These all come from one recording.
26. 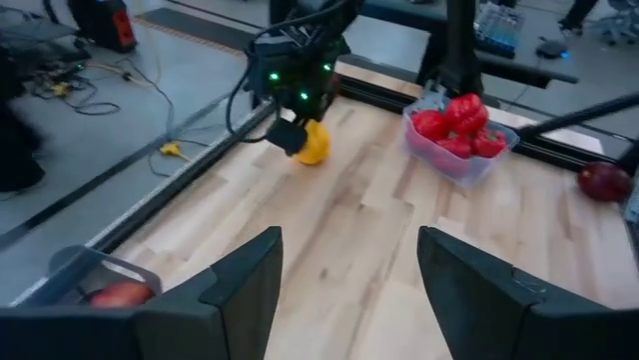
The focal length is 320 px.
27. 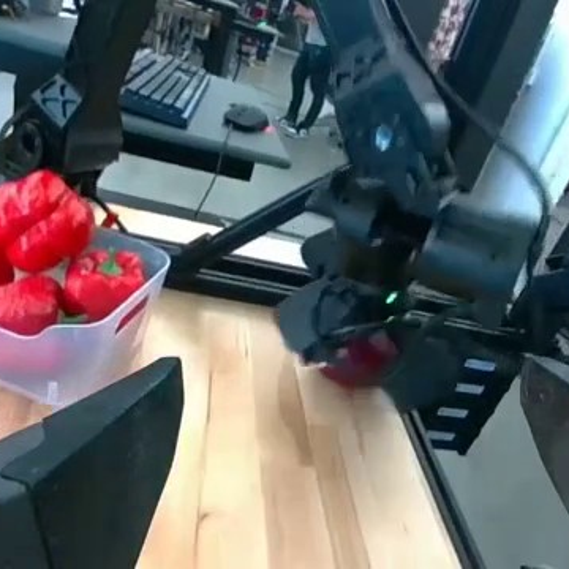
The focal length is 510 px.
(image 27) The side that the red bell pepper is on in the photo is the left.
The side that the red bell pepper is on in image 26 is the right.
